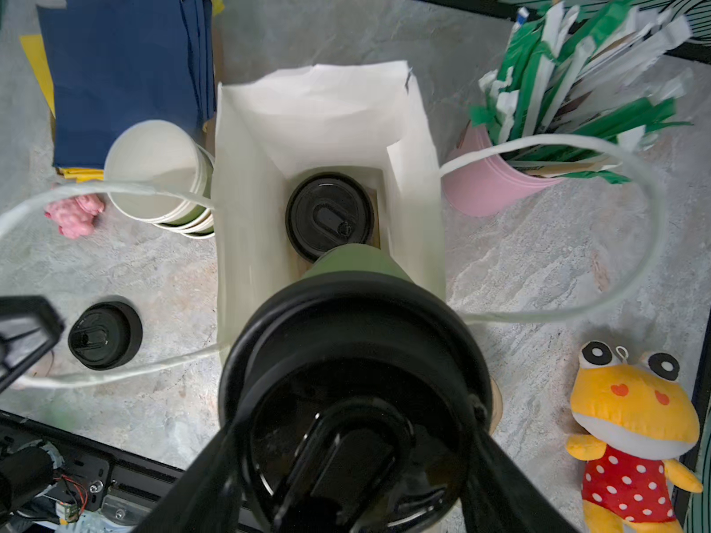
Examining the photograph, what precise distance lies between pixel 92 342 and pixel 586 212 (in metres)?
0.703

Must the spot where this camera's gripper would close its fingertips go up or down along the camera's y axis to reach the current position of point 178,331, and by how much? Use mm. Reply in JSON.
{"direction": "down", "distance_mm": 39}

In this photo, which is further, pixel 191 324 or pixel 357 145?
pixel 191 324

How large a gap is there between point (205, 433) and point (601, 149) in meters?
0.540

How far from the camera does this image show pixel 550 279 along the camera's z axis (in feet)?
1.373

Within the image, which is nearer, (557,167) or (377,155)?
(377,155)

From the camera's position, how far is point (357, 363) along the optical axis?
77 millimetres

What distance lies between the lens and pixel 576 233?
41.9cm

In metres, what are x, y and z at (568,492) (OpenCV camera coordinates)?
(0.283, 0.282, 0.409)

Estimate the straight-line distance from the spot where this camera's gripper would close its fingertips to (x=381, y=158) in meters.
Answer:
0.196

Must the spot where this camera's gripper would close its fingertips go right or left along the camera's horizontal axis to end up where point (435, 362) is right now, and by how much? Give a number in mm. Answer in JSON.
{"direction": "right", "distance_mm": 23}

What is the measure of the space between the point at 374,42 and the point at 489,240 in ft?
1.040

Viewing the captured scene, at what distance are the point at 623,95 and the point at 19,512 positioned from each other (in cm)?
84.5

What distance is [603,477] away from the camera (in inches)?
14.35

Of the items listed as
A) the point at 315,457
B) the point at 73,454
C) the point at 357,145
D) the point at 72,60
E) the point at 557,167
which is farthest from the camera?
the point at 73,454

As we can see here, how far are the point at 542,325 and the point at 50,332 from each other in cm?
48.2

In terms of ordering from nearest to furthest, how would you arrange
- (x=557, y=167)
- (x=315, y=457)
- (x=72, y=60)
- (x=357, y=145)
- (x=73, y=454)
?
(x=315, y=457), (x=357, y=145), (x=557, y=167), (x=72, y=60), (x=73, y=454)

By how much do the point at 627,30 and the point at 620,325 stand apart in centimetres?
34.7

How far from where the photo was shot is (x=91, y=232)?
424 millimetres

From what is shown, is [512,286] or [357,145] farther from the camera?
[512,286]

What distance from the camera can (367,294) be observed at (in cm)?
8.4

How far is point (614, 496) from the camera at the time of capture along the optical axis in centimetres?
35.6

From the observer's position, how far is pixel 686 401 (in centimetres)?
34.0

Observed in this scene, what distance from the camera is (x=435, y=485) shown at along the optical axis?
3.25 inches

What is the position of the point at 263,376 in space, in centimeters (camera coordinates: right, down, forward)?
(-2.3, 2.6, 7.6)

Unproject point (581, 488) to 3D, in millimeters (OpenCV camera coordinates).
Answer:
(300, 277, 408)

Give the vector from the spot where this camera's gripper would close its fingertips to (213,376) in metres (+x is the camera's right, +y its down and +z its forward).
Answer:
(-0.202, 0.099, 0.335)
